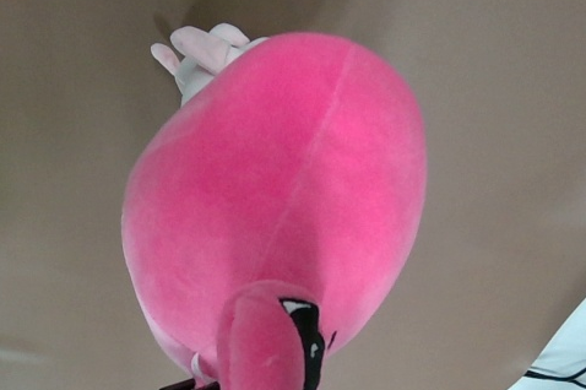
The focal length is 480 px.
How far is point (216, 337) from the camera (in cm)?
15.3
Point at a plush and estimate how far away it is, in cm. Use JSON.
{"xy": [276, 193], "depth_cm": 16.4}
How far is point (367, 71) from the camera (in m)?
0.18
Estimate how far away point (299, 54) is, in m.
0.18
